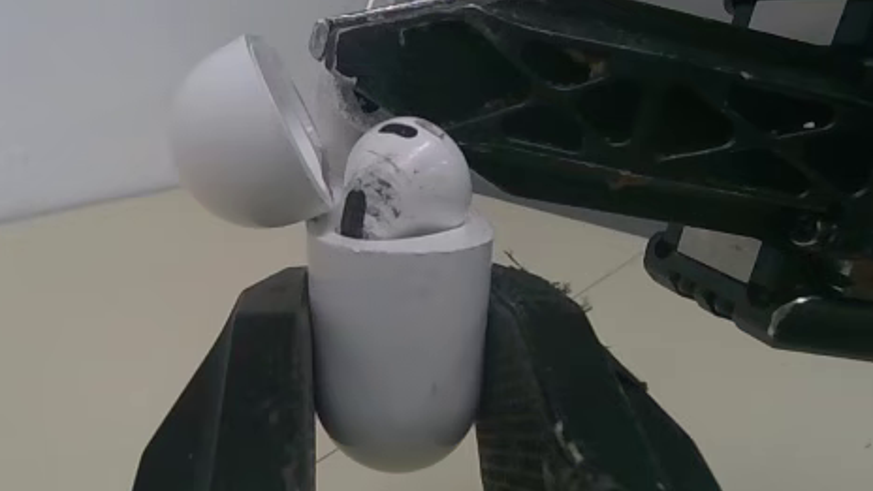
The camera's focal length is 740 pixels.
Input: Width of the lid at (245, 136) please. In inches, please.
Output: 0.6 inches
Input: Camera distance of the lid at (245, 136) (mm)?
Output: 76 millimeters
